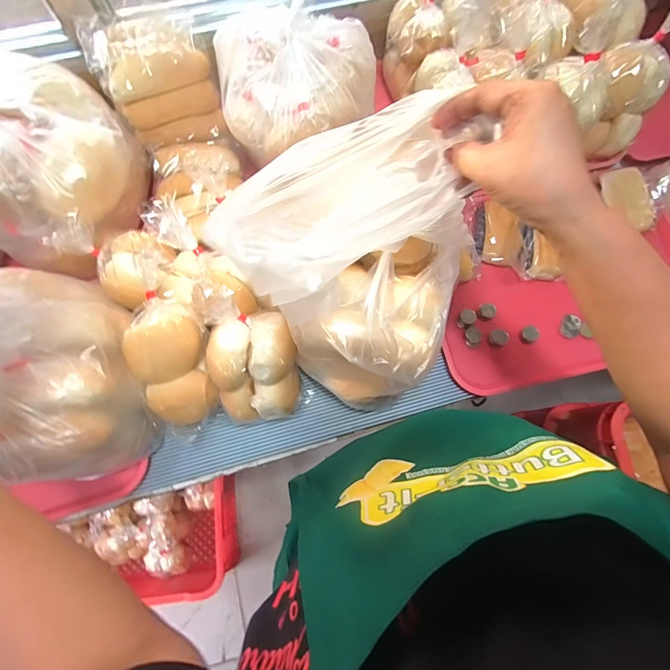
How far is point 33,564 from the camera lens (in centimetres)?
25.0

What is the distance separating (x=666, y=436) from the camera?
0.270 metres

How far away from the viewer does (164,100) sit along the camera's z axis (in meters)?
0.531

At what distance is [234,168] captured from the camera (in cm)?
57.3

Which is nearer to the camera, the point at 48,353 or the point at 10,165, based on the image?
the point at 48,353

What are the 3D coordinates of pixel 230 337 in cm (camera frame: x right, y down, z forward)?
(-11.8, 0.3, 41.5)

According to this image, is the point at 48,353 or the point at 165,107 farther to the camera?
the point at 165,107

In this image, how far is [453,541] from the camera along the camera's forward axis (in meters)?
0.170

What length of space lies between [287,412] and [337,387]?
0.273 feet

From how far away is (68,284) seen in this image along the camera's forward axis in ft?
1.470

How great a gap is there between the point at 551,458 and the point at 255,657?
0.705 feet

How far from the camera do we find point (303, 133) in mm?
467

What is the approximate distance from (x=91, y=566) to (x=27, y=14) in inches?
36.11

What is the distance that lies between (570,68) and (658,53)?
124 mm

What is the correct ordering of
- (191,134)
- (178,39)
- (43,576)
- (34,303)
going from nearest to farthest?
(43,576), (34,303), (178,39), (191,134)

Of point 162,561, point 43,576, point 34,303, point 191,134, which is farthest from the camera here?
point 162,561

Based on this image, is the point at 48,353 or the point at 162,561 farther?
the point at 162,561

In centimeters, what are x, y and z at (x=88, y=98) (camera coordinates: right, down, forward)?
(-32.2, -31.1, 48.1)

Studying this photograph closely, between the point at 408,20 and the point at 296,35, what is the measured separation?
205mm

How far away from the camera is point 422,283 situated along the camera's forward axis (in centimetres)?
37.4

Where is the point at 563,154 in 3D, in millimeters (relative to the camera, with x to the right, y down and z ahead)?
(143, -113, 229)

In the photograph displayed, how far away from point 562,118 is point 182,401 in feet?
1.460

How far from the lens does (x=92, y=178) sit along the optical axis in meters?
0.465
